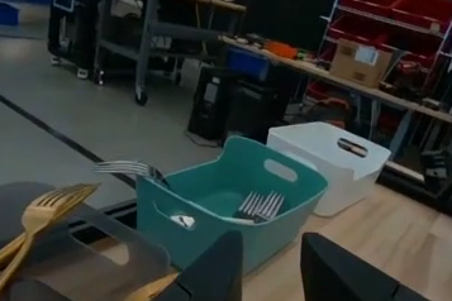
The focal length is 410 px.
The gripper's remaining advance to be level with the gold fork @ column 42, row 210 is 0.146 m.
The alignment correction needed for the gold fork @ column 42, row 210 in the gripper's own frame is 0.139 m to the left and 0.052 m down.
